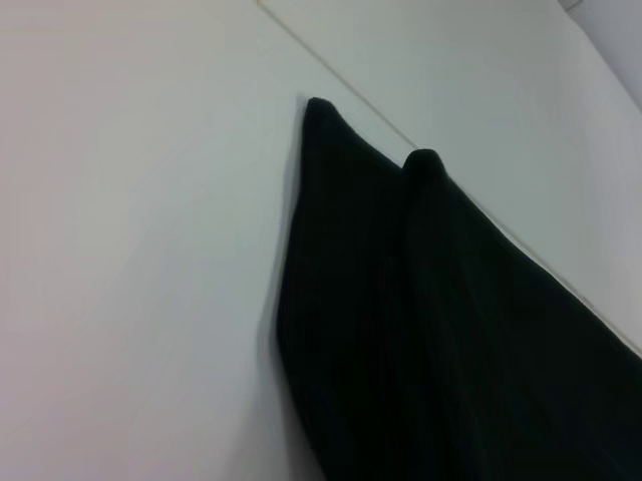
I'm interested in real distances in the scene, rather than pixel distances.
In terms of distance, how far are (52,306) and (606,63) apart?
0.96 m

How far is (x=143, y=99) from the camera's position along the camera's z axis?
0.702ft

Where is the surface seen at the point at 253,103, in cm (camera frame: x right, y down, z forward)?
(-2.6, -6.0, 25.9)

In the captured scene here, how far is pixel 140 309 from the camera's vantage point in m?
0.18

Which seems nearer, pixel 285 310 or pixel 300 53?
pixel 285 310

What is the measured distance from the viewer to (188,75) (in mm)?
236

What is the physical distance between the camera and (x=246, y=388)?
0.639ft

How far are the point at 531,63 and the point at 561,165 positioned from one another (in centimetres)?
12.7

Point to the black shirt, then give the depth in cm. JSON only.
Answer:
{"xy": [421, 332], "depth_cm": 25.9}

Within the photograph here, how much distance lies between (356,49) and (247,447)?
0.24m

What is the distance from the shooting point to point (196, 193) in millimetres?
213

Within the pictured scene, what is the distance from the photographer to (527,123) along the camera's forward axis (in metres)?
0.52

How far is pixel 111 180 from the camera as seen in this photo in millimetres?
190

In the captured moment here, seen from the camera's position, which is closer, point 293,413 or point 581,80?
point 293,413

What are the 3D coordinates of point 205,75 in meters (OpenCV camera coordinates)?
(-0.043, -0.067, 0.243)

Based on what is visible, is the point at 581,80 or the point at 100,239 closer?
the point at 100,239

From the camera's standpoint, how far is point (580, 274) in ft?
1.54

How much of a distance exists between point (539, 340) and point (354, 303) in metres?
0.17
